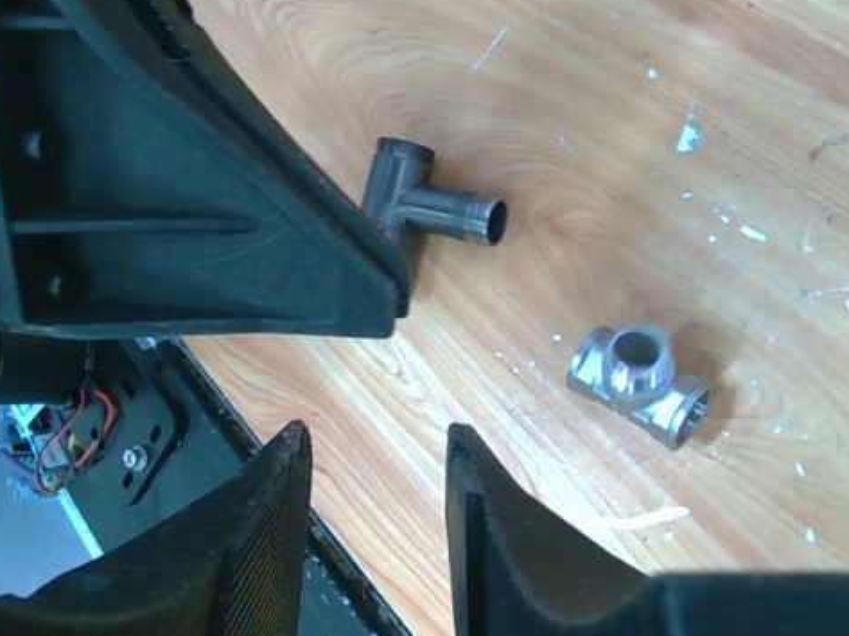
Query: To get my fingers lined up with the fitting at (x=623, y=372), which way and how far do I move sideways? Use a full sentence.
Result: Taken left-right from the claw, the fitting at (x=623, y=372) is located 74 millimeters to the right.
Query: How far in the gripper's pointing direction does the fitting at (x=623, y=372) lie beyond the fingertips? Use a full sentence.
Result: Along where the gripper points, the separation between its tips and the fitting at (x=623, y=372) is 73 millimeters.
